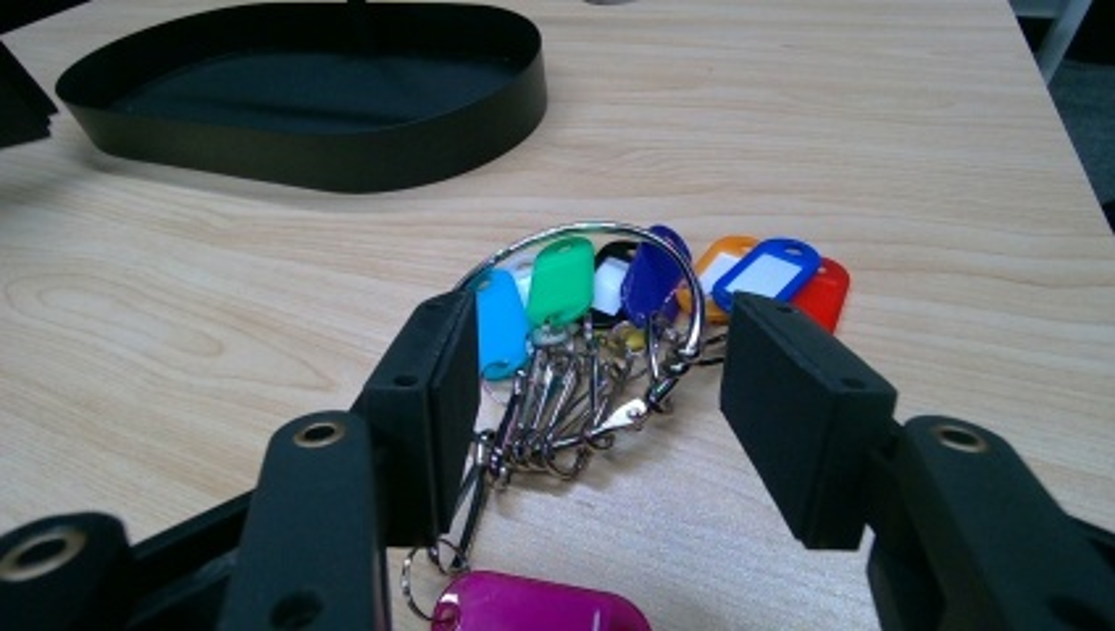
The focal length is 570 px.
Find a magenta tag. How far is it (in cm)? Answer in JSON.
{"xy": [532, 606], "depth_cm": 12.1}
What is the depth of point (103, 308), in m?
0.219
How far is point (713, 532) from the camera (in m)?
0.136
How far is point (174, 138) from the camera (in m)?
0.279
